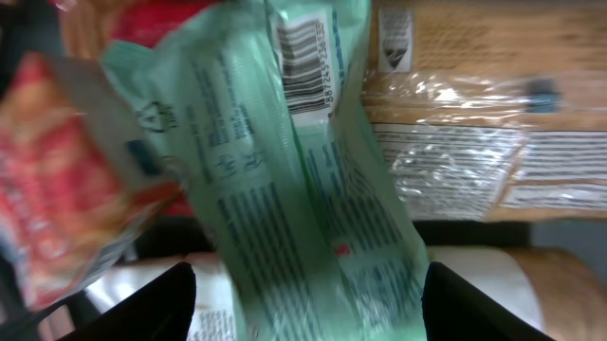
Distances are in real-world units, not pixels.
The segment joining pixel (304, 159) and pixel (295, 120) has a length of 1.2 centimetres.
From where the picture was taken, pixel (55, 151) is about 8.1 centimetres away.
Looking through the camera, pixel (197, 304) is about 12.8 centimetres away.
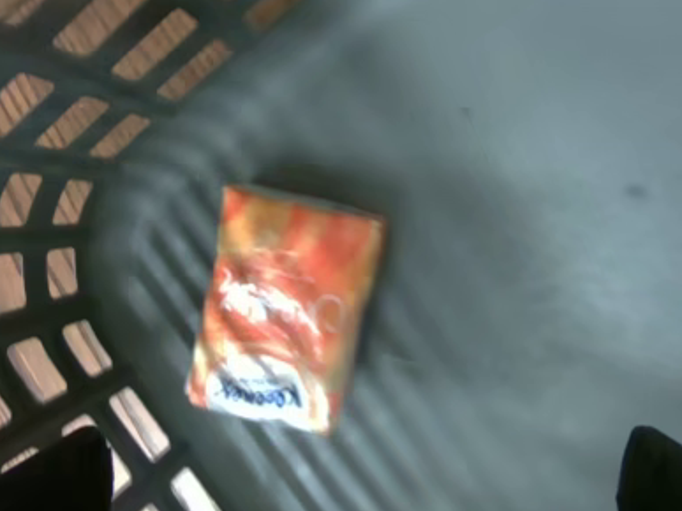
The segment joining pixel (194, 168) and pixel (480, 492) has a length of 15.6 centimetres.
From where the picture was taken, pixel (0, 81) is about 14.1 centimetres away.
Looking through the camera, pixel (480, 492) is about 20.3 centimetres away.
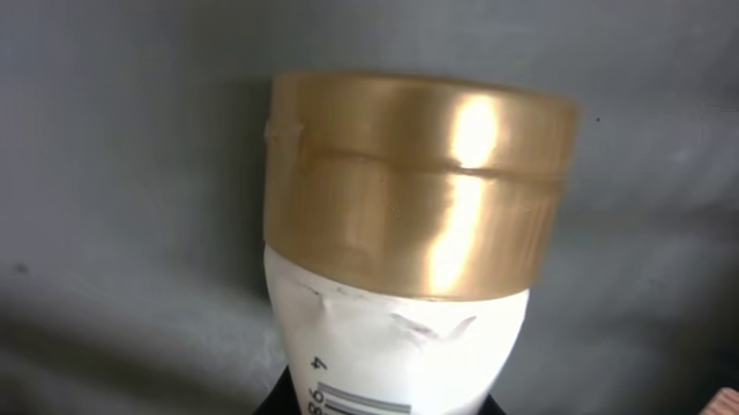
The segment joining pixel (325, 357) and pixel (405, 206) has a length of 2.9 centimetres.
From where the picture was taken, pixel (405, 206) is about 6.3 centimetres away.
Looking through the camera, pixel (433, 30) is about 8.7 centimetres away.
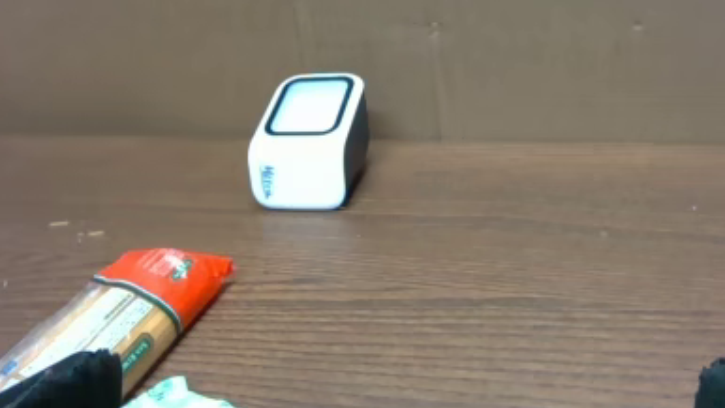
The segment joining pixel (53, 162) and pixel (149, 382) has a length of 46.7 centimetres.
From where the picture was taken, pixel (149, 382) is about 38.7 centimetres away.
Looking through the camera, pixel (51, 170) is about 73.0 centimetres away.
